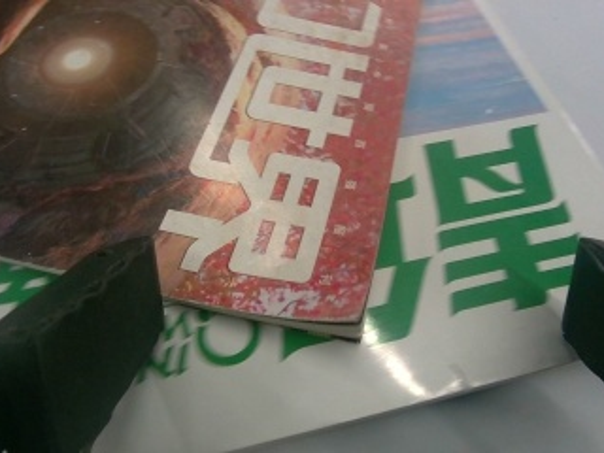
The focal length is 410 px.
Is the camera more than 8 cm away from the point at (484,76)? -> yes
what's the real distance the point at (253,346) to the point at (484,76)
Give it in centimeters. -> around 11.7 cm
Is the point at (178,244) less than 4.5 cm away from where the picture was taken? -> no
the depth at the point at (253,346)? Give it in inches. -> around 3.8 in
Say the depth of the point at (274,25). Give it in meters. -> around 0.138 m
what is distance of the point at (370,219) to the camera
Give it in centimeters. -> around 10.7 cm
